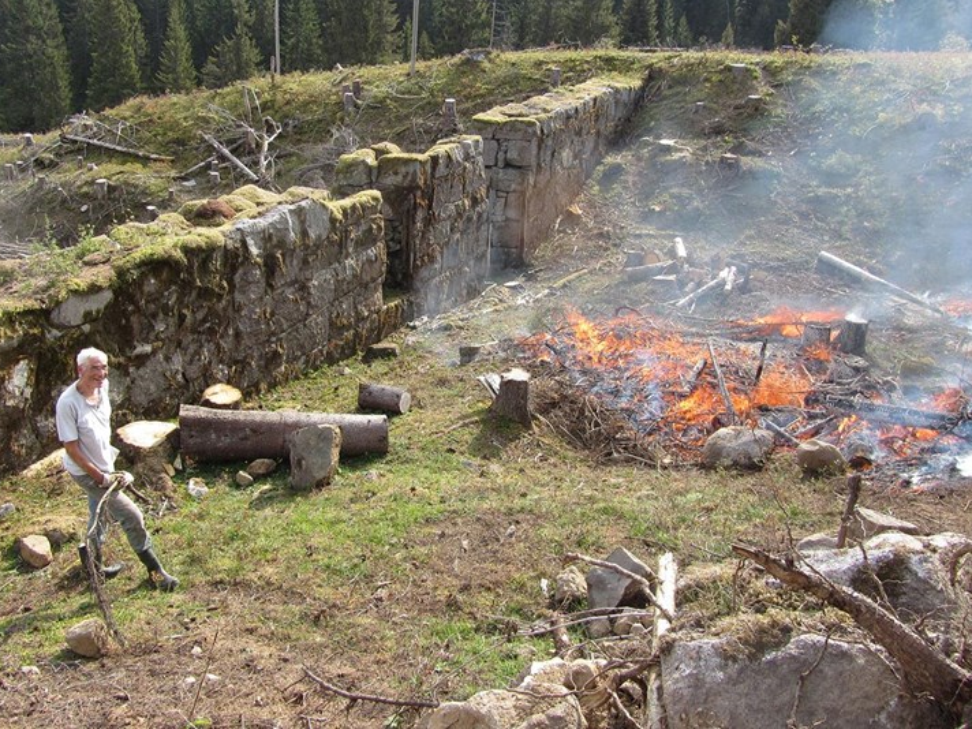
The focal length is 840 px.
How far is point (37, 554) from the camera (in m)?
6.057
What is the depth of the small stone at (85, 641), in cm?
490.2
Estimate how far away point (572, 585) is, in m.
5.523
